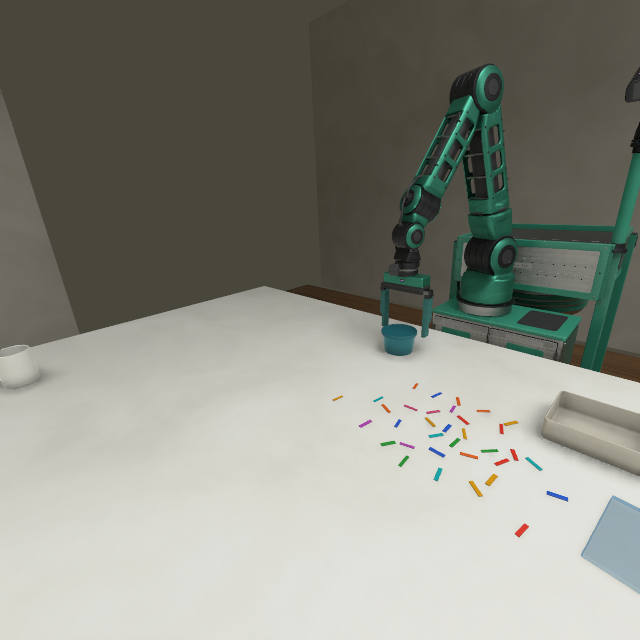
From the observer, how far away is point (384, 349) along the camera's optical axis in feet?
3.379

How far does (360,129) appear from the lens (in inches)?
137.36

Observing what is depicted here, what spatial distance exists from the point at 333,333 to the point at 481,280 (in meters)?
0.510

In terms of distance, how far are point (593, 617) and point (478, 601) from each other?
0.121 meters

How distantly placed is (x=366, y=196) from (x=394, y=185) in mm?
365

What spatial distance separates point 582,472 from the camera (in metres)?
0.568

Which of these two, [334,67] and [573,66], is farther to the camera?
[334,67]

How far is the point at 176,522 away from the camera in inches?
20.36

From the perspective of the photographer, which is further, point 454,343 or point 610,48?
point 610,48

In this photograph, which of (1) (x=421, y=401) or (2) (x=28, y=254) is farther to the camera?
(2) (x=28, y=254)

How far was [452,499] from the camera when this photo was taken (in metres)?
0.532

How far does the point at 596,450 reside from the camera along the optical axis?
23.09 inches

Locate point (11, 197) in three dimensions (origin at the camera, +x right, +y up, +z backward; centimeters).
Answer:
(-188.8, 75.0, -207.8)

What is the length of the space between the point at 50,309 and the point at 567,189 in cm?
372.9

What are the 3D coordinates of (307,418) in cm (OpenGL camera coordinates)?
(-2.7, -21.5, -74.0)

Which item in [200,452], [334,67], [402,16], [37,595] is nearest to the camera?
[37,595]

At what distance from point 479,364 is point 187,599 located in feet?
2.674

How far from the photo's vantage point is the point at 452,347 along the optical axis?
1030mm

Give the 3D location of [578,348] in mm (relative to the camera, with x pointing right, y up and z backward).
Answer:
(1923, -212, -2525)

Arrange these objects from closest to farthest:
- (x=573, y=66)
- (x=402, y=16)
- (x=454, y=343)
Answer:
(x=454, y=343)
(x=573, y=66)
(x=402, y=16)

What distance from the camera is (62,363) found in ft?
3.463

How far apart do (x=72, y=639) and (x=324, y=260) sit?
4.186 metres

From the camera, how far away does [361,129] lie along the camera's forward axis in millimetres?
3481
